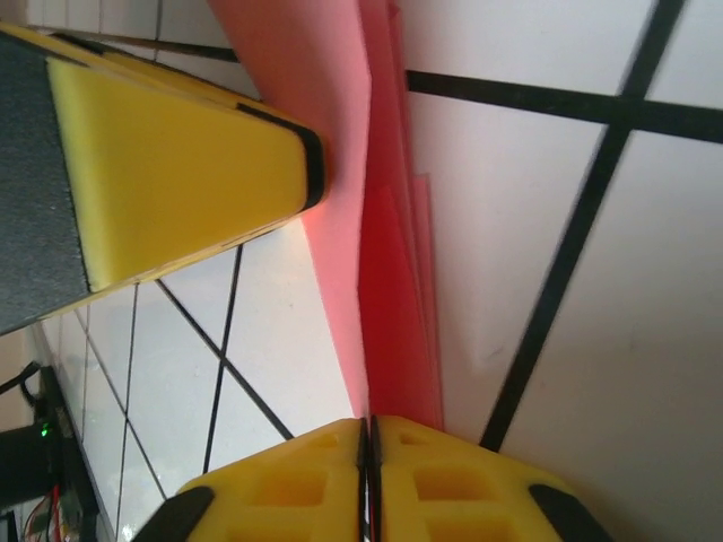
Which is the more distant of point [231, 159] and point [125, 55]?
=> Point [125, 55]
Which is the more distant of point [60, 503] and point [522, 459]?
=> Point [60, 503]
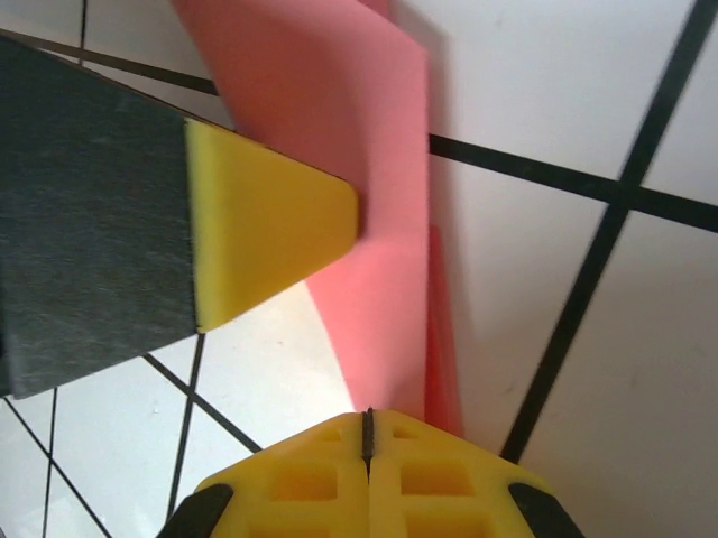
Which is the more distant of point [274, 423] and point [91, 313]?
=> Point [274, 423]
Which is the more distant of point [626, 127] and point [416, 230]?
=> Point [416, 230]
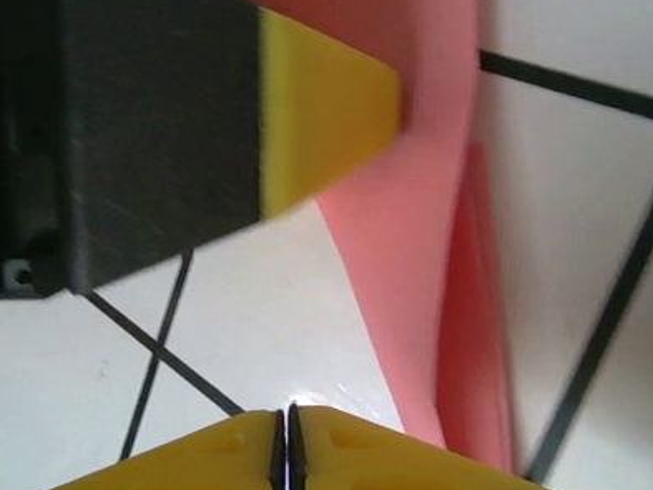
Which is the more distant of point [497, 264] and point [190, 93]?
=> Point [497, 264]
Which is the more distant of point [54, 328] and point [338, 311]?
=> Point [54, 328]
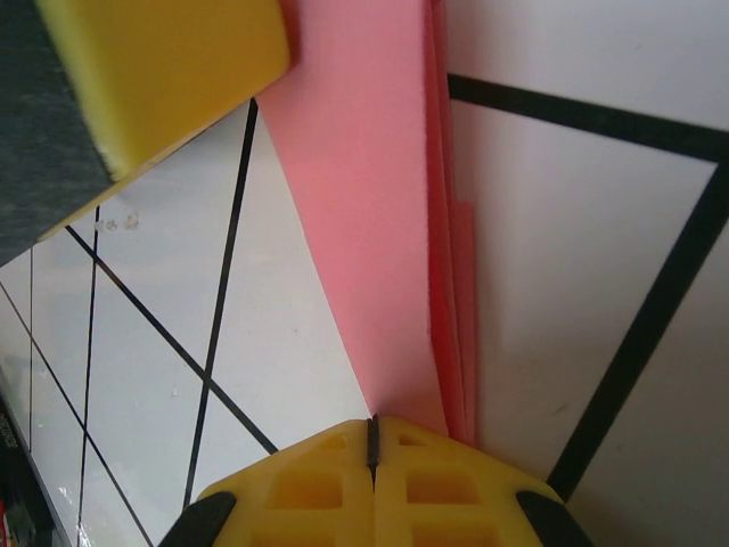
Which is the more distant of point [253, 366] and point [106, 525]?
=> Point [106, 525]
Which is the more distant of point [179, 386] and point [212, 100]?
=> Point [179, 386]
